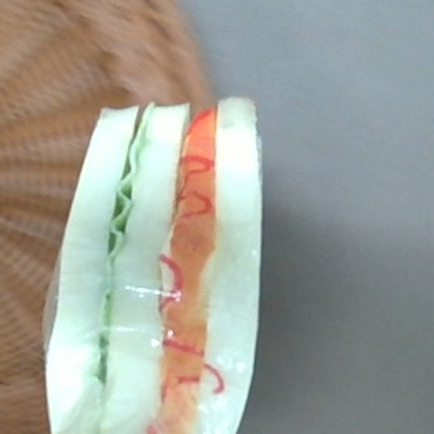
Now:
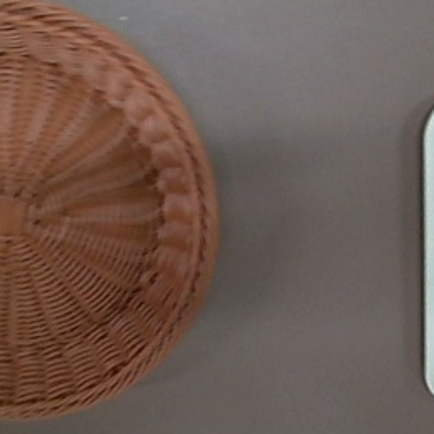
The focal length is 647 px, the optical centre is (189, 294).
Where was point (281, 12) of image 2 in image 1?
[415, 46]
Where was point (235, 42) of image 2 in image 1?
[332, 63]
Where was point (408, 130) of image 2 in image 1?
out of view
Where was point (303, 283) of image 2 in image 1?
out of view
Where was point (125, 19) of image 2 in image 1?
out of view
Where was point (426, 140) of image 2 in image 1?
out of view
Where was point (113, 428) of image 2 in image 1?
out of view
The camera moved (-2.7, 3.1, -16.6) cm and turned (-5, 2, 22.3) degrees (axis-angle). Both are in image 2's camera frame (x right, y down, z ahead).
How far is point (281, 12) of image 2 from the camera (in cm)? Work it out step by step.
In image 1: (415, 46)
Lens distortion: small
Without the rotation = (415, 46) rotated by (5, -2, -22.3) degrees = (274, -84)
Disparity in y = -84 - 12 = -96 px
Pixels from centre = -84 - 294 = -378 px
Depth = (focal length * move down - pixels from centre * move ahead) / disparity = (647 * 3.1 - (-378) * (-16.6)) / (-96) = (2005.7 - 6274.8) / (-96) = -4269.1 / (-96) = 44.5 cm
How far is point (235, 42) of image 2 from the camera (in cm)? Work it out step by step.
In image 1: (332, 63)
Lens distortion: small
Without the rotation = (332, 63) rotated by (5, -2, -22.3) degrees = (202, -35)
Disparity in y = -35 - 42 = -77 px
Pixels from centre = -35 - 294 = -329 px
Depth = (focal length * move down - pixels from centre * move ahead) / disparity = (647 * 3.1 - (-329) * (-16.6)) / (-77) = (2005.7 - 5461.4) / (-77) = -3455.7 / (-77) = 44.9 cm
